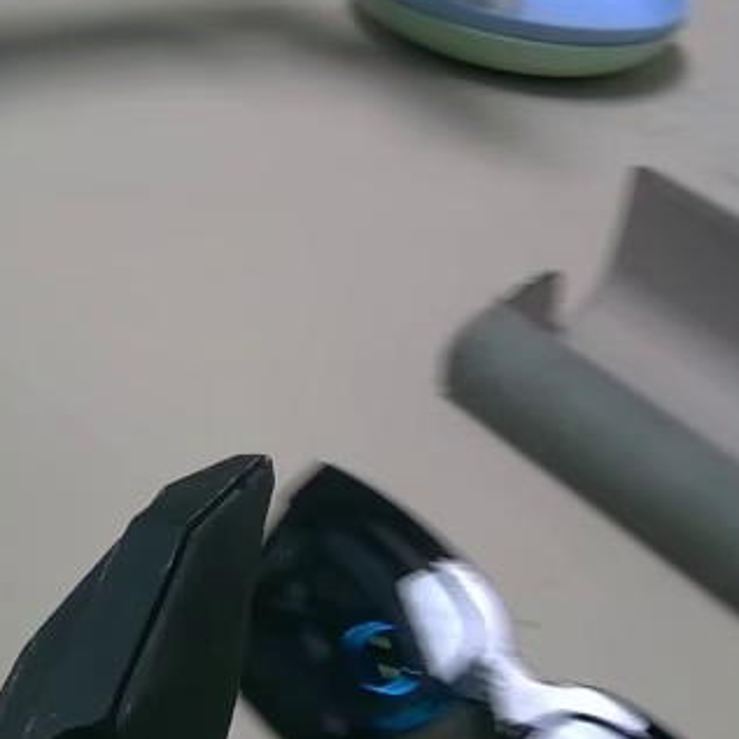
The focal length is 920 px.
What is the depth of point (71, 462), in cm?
22.7
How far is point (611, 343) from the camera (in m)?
0.303
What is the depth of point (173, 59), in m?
0.406
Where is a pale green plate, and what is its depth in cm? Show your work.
Position in the image: (518, 54)
Edge pixels: (366, 15), (637, 64)
Apparent size = √((637 − 366)² + (64 − 15)²) = 275 px
Real size ≈ 14.2 cm
Distance from the camera = focal length × real size / apparent size = 920 × 14.2 / 275 = 47.5 cm
